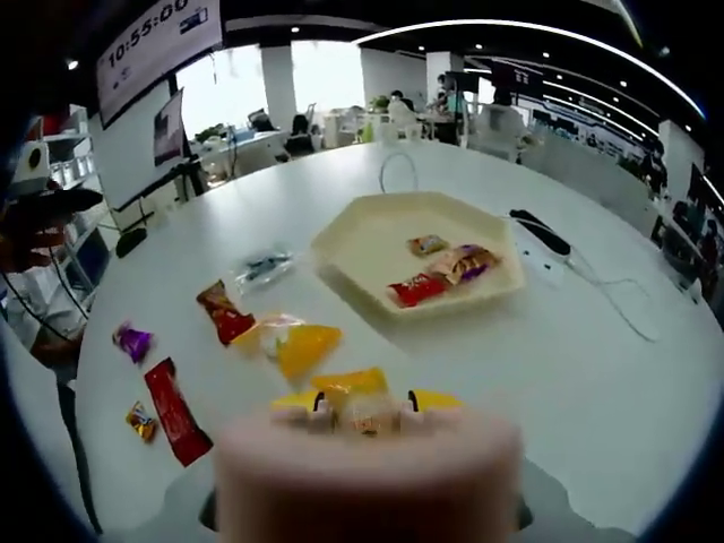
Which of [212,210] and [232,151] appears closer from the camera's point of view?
[212,210]

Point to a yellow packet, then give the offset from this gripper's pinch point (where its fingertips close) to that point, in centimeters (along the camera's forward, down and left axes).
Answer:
[300, 341], offset (2.9, -1.4, 5.7)

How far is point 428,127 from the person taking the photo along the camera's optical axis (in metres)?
2.993

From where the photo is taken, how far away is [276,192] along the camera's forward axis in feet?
1.411

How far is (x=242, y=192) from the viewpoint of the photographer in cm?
46.0

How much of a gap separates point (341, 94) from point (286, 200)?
5.373m

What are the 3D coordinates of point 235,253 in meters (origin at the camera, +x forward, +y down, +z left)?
(0.275, -0.035, 0.168)

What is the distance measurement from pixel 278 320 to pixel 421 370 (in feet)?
0.355

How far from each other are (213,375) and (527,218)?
16.83 inches

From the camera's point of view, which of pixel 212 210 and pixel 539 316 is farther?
pixel 212 210

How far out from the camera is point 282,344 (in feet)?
0.504

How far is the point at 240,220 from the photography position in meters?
0.350

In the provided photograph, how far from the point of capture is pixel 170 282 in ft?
0.788

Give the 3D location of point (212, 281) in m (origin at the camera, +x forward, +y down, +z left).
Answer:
(0.236, 0.000, 0.179)

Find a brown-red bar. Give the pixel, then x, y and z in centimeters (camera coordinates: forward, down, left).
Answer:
(224, 312), at (18.4, 2.8, 12.5)

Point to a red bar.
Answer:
(170, 397)

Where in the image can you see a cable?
(610, 300)

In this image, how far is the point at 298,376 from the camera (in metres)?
0.152

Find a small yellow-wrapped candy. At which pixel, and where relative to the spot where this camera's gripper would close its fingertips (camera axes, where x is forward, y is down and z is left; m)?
[348, 385], offset (0.001, 0.004, 0.021)

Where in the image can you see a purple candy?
[131,339]

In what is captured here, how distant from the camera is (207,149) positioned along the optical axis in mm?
1529

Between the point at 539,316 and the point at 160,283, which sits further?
the point at 160,283

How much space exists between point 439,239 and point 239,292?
0.222 m
